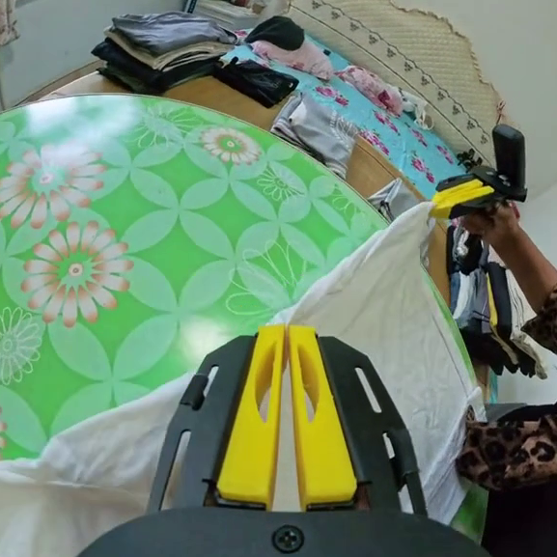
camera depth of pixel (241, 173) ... 0.262 meters
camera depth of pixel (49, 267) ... 0.155 meters
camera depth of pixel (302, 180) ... 0.296 meters
